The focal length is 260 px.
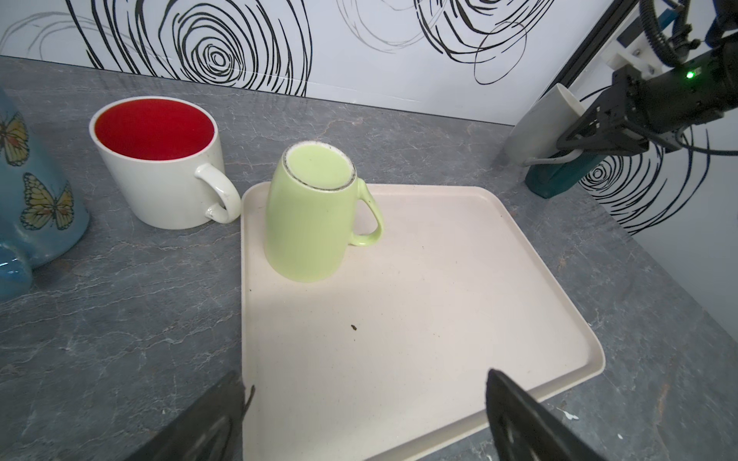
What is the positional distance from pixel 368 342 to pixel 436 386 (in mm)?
71

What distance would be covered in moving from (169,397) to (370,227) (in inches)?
9.12

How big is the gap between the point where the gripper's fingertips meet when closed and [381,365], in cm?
14.8

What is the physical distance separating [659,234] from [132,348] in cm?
83.9

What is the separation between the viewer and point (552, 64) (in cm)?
62.1

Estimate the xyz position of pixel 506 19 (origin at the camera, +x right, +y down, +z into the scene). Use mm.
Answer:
(279, -401, 515)

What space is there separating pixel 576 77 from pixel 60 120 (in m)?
0.954

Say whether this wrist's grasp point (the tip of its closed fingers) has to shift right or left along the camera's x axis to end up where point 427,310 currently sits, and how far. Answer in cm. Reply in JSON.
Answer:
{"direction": "right", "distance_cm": 6.5}

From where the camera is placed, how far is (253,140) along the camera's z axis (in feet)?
1.167

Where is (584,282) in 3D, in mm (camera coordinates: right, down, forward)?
(326, 69, 385)

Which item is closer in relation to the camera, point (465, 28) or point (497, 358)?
point (497, 358)

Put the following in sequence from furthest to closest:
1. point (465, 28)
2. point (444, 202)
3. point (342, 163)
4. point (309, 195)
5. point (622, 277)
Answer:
point (465, 28) → point (622, 277) → point (444, 202) → point (342, 163) → point (309, 195)

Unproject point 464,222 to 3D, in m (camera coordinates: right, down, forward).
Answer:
(0.143, -0.014, 0.379)

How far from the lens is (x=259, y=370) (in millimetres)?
201

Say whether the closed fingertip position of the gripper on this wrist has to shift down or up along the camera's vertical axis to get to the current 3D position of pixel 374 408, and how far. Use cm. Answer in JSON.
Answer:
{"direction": "down", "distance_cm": 8.2}

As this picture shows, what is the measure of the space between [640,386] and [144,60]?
0.788 metres

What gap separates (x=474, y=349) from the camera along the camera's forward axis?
0.871ft

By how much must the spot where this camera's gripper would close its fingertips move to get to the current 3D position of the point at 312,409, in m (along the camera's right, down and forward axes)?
(-0.041, 0.075, 0.101)

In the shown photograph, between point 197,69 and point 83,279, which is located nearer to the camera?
point 83,279

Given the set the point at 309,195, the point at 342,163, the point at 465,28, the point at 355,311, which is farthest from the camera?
the point at 465,28

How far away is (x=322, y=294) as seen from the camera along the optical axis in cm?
25.3

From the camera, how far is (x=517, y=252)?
1.232 ft

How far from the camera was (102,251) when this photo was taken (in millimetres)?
220

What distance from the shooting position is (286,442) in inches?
7.09

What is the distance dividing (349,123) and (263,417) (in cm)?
40.9

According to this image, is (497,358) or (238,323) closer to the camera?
(238,323)

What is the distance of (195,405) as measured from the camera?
74 millimetres
